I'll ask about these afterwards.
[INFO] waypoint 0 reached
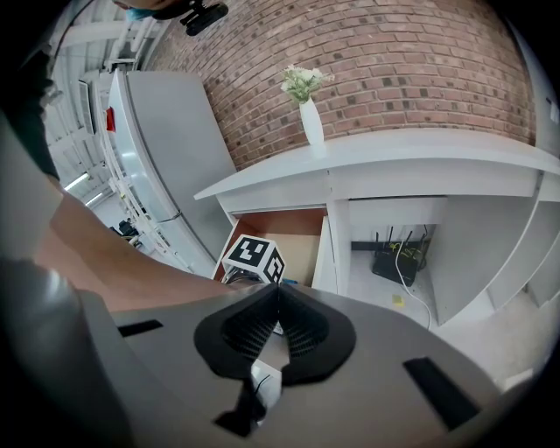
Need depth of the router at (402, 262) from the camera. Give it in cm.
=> 61.3 centimetres
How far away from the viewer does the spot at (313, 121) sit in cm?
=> 44.0 centimetres
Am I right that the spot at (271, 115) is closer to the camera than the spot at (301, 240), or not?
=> no
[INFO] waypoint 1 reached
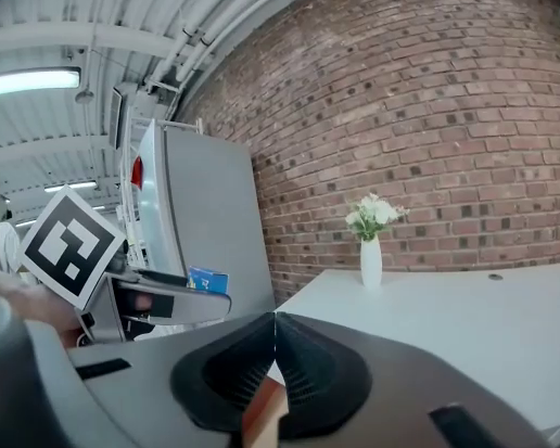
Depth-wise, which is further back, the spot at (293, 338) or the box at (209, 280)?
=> the box at (209, 280)
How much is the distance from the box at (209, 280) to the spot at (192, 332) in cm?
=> 10.5 centimetres
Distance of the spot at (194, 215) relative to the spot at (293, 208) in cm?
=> 48.2 centimetres
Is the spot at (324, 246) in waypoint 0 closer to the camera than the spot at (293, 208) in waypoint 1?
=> yes
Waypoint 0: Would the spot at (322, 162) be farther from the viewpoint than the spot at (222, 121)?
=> no
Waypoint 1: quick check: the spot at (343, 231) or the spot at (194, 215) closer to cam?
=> the spot at (194, 215)
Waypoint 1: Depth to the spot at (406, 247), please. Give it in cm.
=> 55.8 centimetres
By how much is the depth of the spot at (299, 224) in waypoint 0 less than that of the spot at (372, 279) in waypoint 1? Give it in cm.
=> 17.8 centimetres
